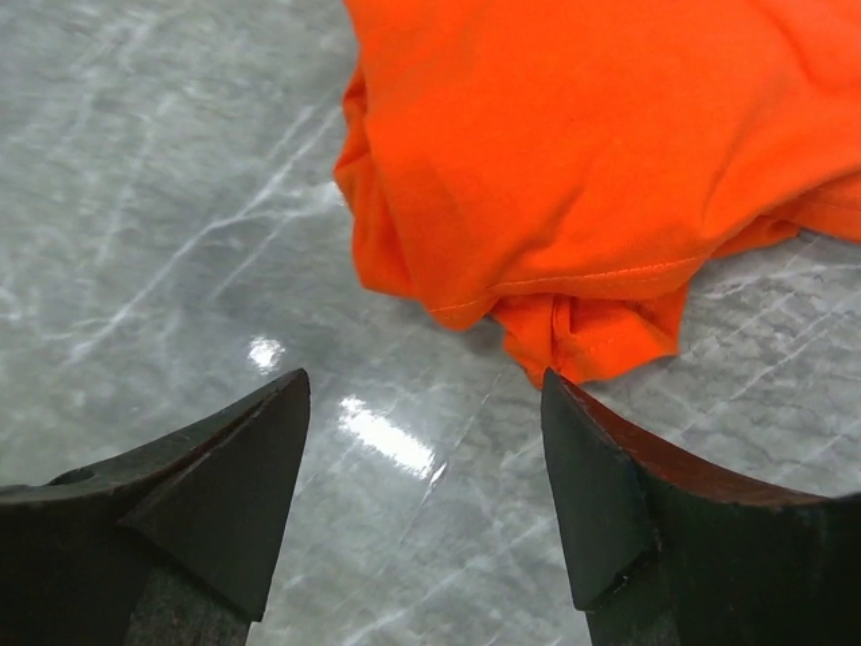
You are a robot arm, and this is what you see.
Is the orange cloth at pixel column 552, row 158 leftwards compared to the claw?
No.
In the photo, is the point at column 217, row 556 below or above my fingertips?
Below.
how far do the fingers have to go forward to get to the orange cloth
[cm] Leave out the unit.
5.8
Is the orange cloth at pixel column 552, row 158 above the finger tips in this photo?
Yes.
